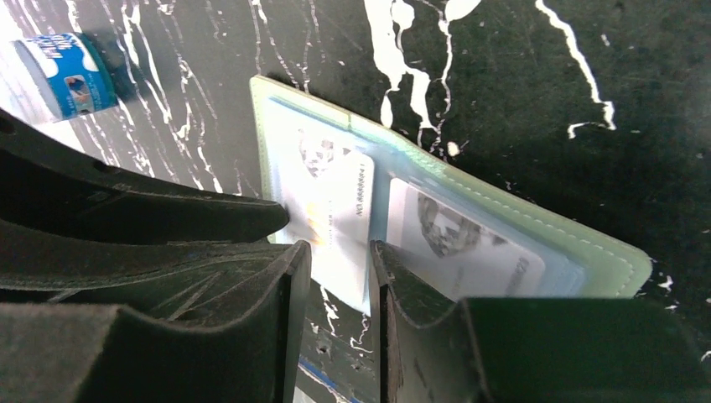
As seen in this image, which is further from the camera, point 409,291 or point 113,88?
point 113,88

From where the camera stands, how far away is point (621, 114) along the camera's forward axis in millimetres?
83

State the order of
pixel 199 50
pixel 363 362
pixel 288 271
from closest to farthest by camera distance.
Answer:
pixel 288 271 < pixel 199 50 < pixel 363 362

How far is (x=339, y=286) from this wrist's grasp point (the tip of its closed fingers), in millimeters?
49

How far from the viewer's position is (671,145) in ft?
0.26

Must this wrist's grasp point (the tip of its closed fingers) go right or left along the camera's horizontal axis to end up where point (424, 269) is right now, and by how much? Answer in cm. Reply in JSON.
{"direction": "right", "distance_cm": 3.3}

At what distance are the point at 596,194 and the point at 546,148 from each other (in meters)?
0.02

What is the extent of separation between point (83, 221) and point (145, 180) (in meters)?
0.03

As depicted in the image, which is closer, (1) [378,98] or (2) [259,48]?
(1) [378,98]

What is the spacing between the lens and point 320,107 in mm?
145

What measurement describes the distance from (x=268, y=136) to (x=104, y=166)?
0.226ft

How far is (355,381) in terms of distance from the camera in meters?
0.26

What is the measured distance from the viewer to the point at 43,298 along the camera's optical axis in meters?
0.11

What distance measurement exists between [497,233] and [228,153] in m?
0.17

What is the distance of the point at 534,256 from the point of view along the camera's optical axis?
0.10 m

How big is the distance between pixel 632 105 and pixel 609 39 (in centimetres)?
1.6

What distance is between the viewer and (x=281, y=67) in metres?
0.15

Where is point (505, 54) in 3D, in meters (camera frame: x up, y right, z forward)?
(0.039, 0.039, 0.094)

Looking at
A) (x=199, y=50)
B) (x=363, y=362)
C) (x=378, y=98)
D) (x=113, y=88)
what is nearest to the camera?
(x=378, y=98)

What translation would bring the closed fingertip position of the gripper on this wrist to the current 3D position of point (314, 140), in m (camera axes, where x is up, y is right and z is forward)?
(0.045, -0.009, 0.003)

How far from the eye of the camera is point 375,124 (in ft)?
0.43

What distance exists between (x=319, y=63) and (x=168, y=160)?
21.8cm

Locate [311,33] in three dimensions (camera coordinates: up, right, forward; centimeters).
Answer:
(6.4, -1.7, 13.4)

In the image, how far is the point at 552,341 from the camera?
1.23 inches

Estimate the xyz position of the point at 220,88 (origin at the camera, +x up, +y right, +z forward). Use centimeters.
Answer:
(6.3, -7.3, 19.5)

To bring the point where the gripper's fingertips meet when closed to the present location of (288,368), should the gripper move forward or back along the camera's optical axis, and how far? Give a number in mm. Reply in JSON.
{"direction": "back", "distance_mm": 41}

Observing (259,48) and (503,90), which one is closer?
(503,90)
